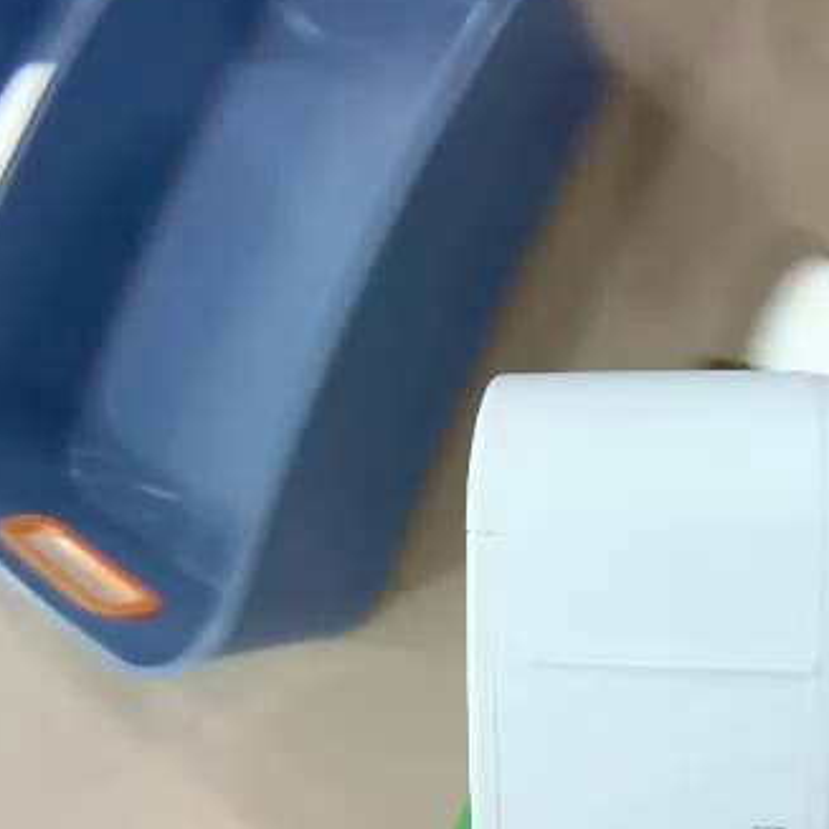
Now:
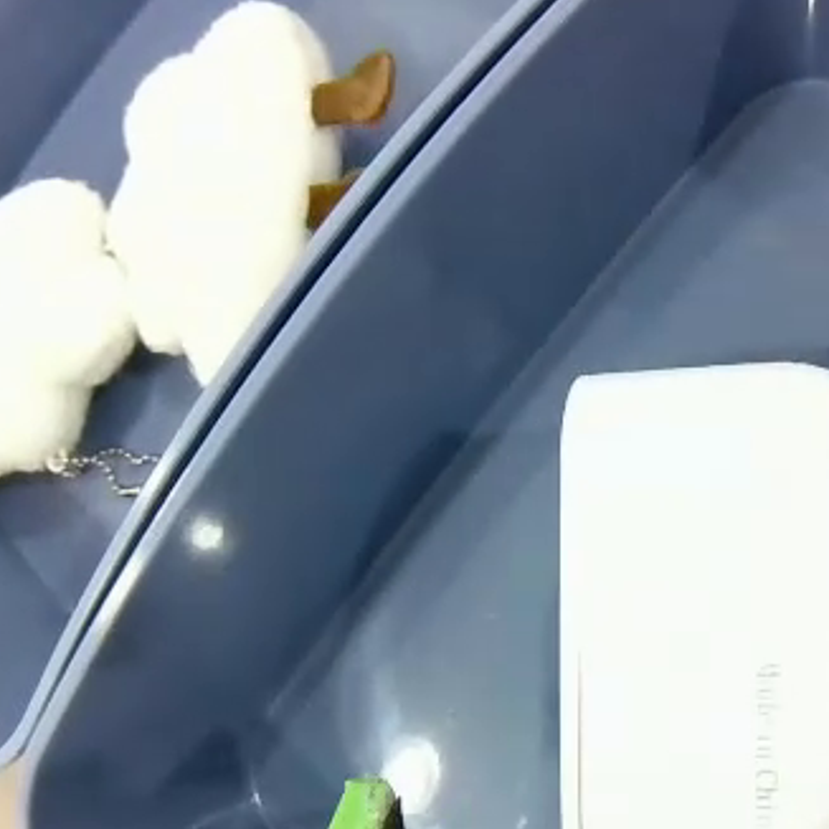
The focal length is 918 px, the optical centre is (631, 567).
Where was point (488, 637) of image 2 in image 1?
[177, 327]
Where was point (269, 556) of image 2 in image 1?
[45, 288]
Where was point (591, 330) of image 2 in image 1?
[211, 155]
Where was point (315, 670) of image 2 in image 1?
[102, 386]
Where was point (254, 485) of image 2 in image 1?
[22, 237]
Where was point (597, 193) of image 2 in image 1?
[181, 80]
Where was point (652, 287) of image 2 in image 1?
[237, 122]
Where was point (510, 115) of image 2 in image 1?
[101, 47]
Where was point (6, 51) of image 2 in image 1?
out of view
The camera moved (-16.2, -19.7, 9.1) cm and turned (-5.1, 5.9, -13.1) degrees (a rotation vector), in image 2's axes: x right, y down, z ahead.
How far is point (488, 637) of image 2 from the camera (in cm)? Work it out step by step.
Same point in image 1: (177, 327)
Lens distortion: too large to triangulate
Estimated depth ≈ 23.1 cm
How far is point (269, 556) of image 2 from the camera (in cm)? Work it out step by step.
Same point in image 1: (45, 288)
Lens distortion: too large to triangulate
Estimated depth ≈ 18.7 cm
